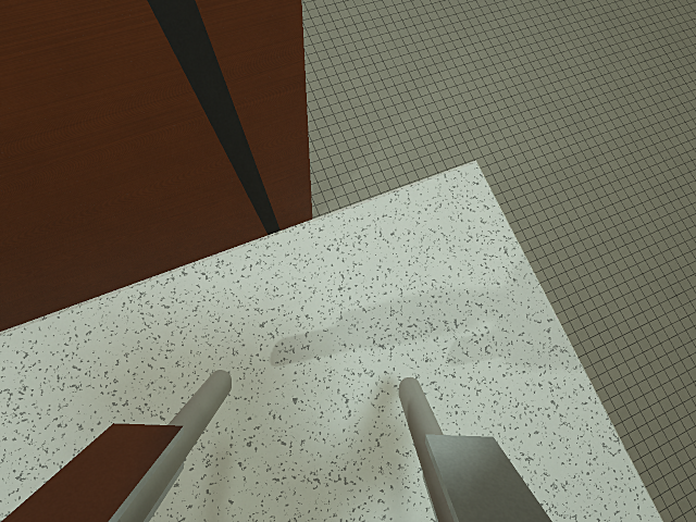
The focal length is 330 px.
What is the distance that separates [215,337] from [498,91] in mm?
1486

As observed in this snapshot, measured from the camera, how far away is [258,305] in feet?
0.47

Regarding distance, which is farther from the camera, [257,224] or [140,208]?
[257,224]

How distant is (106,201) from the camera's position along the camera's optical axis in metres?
0.57

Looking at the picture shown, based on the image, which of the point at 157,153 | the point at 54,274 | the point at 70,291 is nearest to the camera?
the point at 157,153

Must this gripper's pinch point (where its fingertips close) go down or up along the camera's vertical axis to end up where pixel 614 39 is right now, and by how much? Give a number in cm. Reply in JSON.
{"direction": "up", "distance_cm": 98.0}

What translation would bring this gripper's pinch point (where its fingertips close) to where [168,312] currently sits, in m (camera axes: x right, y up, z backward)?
(-0.064, 0.024, -0.018)

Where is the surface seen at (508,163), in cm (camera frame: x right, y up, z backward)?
(59.4, 36.0, -122.3)

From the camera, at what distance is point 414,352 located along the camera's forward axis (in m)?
0.14

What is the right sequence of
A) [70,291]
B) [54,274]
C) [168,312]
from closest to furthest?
1. [168,312]
2. [54,274]
3. [70,291]

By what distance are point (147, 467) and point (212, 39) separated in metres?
0.43

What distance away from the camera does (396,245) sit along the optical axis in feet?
0.50

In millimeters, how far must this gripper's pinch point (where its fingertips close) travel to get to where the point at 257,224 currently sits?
862

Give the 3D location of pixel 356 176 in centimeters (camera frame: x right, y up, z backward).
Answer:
(2.9, 29.5, -115.8)

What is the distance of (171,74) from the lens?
0.39 metres

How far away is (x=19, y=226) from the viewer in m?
0.54

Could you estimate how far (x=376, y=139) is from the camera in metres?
1.20

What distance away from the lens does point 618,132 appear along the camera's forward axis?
129.6 cm

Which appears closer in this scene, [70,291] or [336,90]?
[70,291]

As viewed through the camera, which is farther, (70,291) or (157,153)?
(70,291)

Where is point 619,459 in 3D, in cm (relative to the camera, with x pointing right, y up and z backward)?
(11.6, -8.5, -14.2)

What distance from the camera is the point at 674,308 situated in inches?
45.60

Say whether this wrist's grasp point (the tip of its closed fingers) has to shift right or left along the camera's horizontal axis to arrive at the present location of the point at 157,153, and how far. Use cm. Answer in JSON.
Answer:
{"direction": "left", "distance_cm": 28.1}

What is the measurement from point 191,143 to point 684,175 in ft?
5.68

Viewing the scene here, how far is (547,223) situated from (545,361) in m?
1.23

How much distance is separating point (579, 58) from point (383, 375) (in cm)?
176.9

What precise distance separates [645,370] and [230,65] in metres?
1.46
